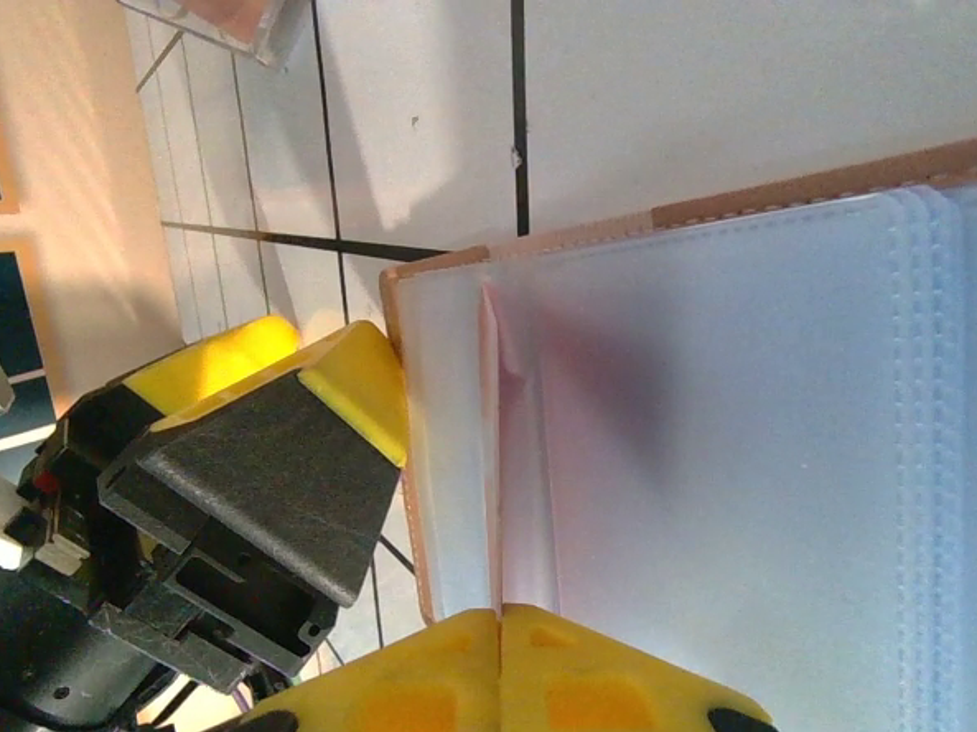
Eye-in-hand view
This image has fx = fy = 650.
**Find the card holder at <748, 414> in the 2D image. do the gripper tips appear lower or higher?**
In the 2D image, the gripper tips appear lower than the card holder at <748, 414>.

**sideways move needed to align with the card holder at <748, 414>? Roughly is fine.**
3 cm right, more or less.

